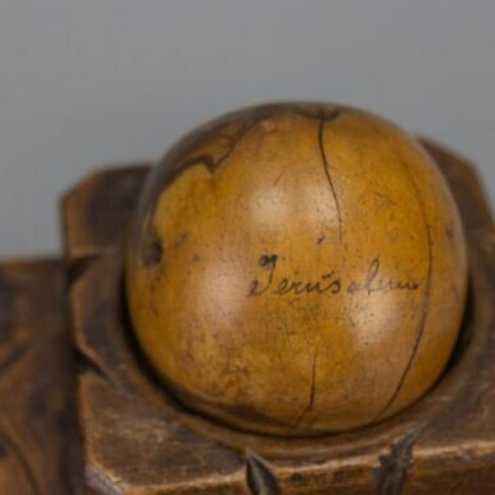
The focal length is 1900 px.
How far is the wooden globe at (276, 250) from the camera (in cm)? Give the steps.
Endpoints: (124, 273), (468, 273)
Physical size ≈ 4.3 cm
Apparent size = 468 − 124 = 344 px
Distance = focal length × physical size ÷ apparent size = 1900 × 4.3 ÷ 344 = 23.8 cm
